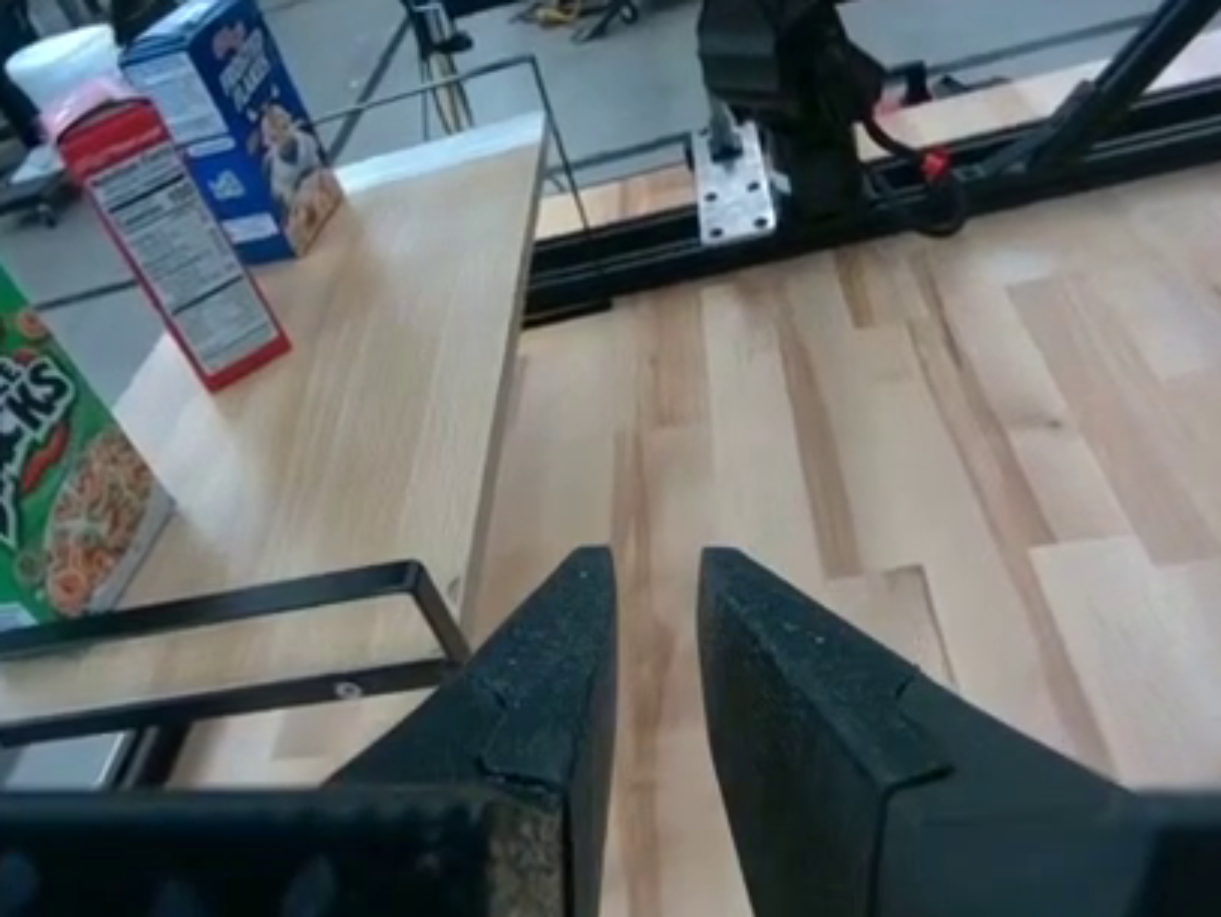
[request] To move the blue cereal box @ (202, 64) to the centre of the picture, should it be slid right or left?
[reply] right
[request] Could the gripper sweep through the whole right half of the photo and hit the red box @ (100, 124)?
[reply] no
